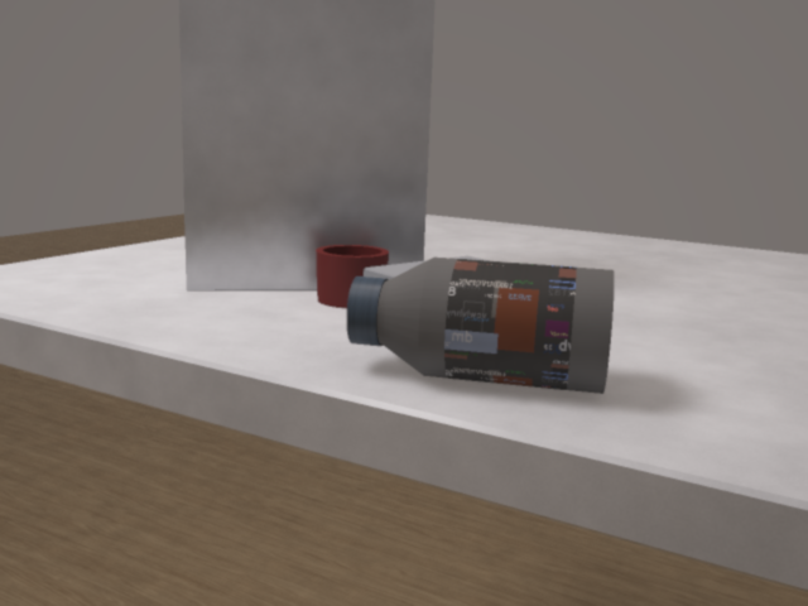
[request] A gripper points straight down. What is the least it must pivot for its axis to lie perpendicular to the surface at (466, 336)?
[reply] Roughly 89°
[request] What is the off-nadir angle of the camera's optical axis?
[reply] Roughly 77°
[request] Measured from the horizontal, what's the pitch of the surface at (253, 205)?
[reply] Roughly 90°
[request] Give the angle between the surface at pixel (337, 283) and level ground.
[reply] Roughly 87°
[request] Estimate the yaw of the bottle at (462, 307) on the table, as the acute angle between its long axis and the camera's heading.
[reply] Roughly 79°
